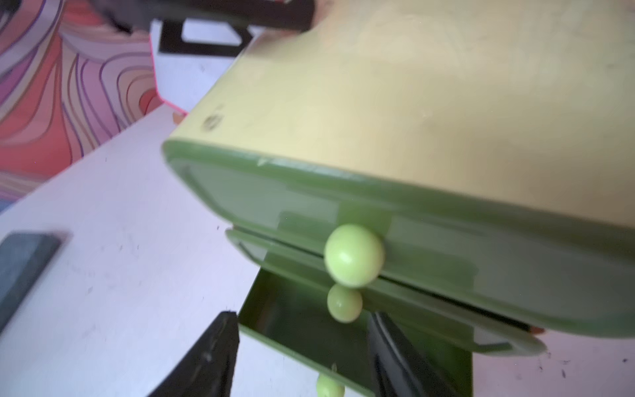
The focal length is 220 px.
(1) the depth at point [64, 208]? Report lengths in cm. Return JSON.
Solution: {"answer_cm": 41.1}
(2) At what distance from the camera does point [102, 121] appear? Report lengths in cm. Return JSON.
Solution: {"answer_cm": 53.0}
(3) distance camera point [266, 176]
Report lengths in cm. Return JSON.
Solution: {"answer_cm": 8.4}
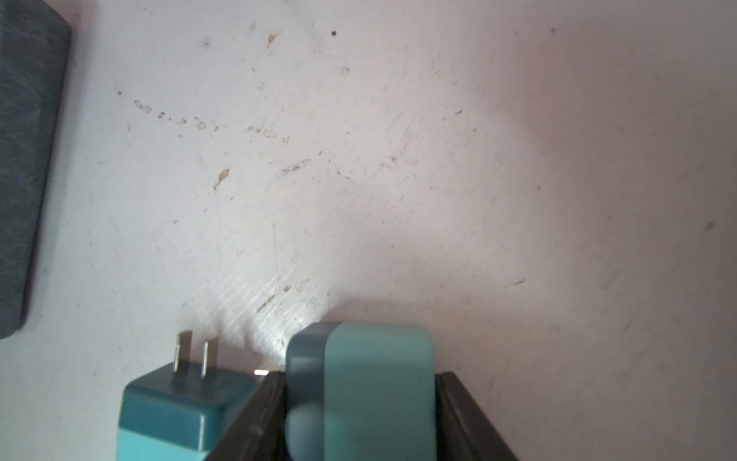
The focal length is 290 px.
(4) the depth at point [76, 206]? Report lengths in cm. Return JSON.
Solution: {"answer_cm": 14.1}
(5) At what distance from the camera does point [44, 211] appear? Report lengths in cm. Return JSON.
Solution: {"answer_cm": 14.4}
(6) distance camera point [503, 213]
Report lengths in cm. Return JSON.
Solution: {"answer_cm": 10.3}
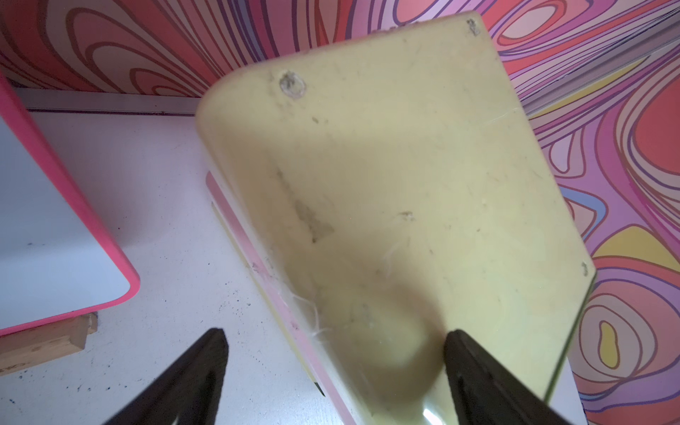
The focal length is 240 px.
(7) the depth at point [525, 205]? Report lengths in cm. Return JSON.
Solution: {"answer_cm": 14.4}
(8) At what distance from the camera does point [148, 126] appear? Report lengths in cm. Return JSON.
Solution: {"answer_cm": 26.6}
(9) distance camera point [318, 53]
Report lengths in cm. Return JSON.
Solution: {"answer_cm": 9.5}
